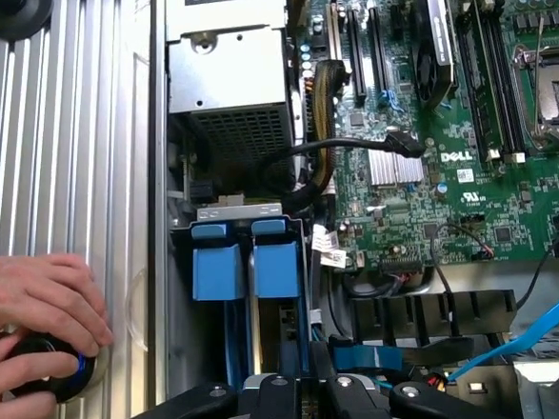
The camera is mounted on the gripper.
Is the disk at [278, 264] nearer to the camera than the motherboard at [466, 197], or the other way round? Answer: The disk
If you measured from the camera, would the power supply at [227, 84] or point [340, 169] be closer? Answer: The power supply at [227, 84]
What's the depth to the ribbed silver panel at [66, 123] (mm)? Answer: ~397 mm
Depth-wise, which is further back, point [329, 139] or point [529, 78]? Answer: Point [529, 78]
Point [168, 270] vs point [516, 62], which is nearer the lens? Answer: Point [168, 270]
Where along the depth axis is point [189, 309], counting from the camera (mm)? Answer: ~213 mm
What distance is point [325, 316] from the camera at (mm)? Answer: ~320 mm
Determine the distance from the ribbed silver panel at [66, 123] to point [529, 78]. (Unit: mm) Answer: ~459 mm
